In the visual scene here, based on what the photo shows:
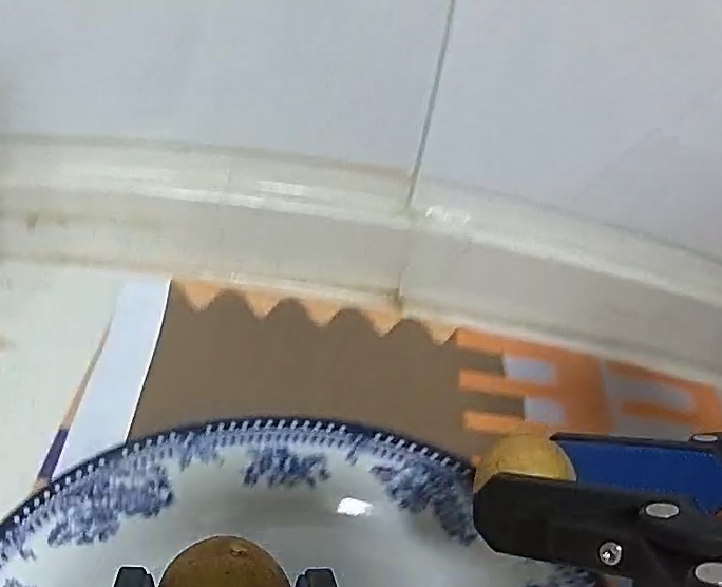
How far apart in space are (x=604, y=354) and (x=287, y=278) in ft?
0.57

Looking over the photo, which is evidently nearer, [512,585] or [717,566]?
[717,566]

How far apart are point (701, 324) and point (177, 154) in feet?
0.98

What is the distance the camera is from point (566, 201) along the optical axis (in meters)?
0.32

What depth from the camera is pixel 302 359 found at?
27.1cm

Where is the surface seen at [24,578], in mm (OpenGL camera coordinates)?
(-94, -79, -153)

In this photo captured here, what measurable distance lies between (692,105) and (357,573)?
0.886 ft

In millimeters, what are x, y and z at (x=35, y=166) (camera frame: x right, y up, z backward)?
(-155, 69, -288)

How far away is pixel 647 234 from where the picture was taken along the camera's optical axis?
33.0 centimetres

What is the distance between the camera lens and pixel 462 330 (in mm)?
308

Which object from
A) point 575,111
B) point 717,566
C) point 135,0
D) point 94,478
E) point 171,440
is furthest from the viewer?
point 575,111

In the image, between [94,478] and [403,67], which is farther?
[403,67]

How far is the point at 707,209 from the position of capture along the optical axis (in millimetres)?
320

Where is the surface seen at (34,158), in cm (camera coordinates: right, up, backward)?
(-15.6, 7.3, -28.7)

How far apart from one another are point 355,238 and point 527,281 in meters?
0.09

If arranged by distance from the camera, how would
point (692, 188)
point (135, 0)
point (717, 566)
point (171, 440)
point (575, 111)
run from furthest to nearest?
point (692, 188) > point (575, 111) > point (135, 0) > point (171, 440) > point (717, 566)

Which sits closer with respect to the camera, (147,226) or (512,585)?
(512,585)

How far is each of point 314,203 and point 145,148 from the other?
0.277 feet

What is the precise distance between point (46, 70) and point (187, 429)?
0.18m

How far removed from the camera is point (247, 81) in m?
0.28

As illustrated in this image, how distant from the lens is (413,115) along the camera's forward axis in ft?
0.96

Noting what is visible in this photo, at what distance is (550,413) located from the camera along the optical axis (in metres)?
0.28

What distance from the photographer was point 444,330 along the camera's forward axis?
305mm
